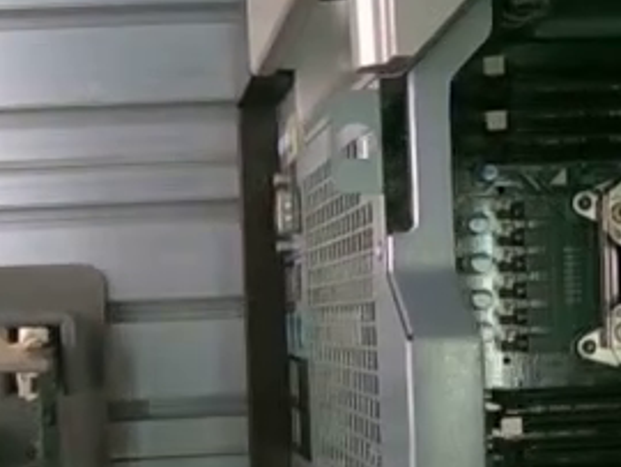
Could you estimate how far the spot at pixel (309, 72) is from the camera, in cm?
approx. 31.7 centimetres
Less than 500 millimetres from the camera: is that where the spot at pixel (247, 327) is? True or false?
true
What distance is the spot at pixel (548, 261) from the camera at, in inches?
approx. 14.7 inches
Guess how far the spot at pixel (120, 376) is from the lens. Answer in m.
approx. 0.356 metres
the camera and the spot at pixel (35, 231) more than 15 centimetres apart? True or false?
true
